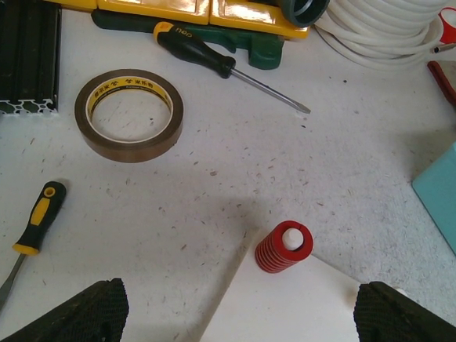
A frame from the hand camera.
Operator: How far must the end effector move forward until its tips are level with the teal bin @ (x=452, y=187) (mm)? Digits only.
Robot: 196
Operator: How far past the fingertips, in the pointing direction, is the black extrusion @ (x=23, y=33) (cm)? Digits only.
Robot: 27.2
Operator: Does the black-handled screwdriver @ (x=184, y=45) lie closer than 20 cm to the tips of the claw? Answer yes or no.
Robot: no
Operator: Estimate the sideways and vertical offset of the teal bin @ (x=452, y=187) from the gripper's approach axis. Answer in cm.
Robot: right: 20.1, then down: 5.1
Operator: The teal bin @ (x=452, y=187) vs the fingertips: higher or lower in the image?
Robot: higher
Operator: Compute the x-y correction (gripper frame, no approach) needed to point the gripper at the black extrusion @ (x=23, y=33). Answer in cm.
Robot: left: 22.6, then up: 8.4
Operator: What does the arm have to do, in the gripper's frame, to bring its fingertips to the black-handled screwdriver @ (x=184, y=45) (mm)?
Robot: left: 67, then up: 73, then forward: 297
